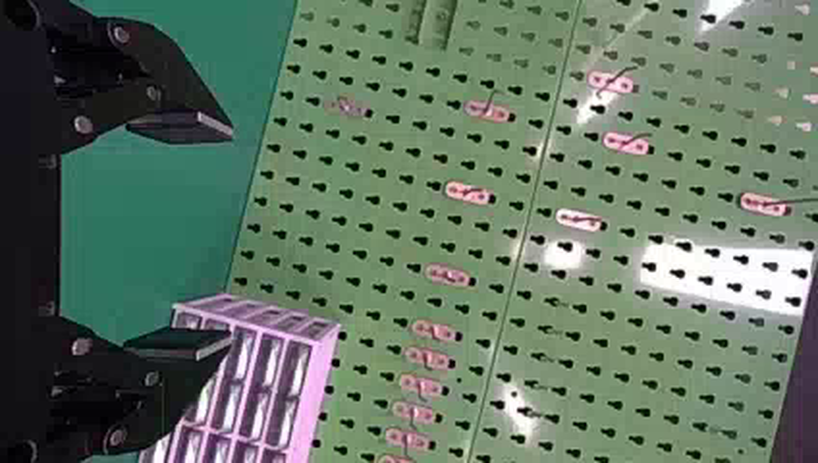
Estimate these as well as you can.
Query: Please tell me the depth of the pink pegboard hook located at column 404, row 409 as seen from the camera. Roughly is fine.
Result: About 0.73 m.
